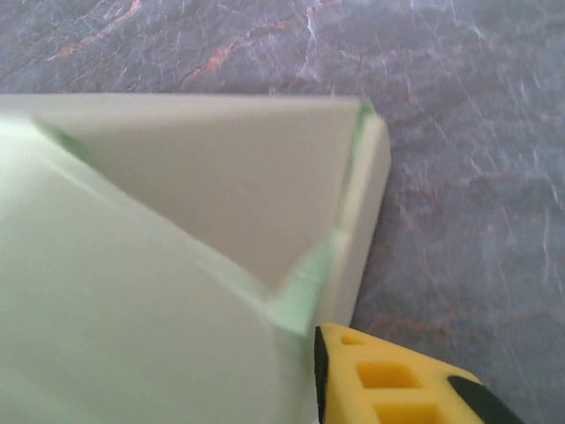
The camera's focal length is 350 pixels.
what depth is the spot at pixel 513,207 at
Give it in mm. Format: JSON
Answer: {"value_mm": 129}
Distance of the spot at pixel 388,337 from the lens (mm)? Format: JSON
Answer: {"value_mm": 134}
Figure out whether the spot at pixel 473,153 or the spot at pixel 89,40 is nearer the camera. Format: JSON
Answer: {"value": "spot at pixel 473,153"}
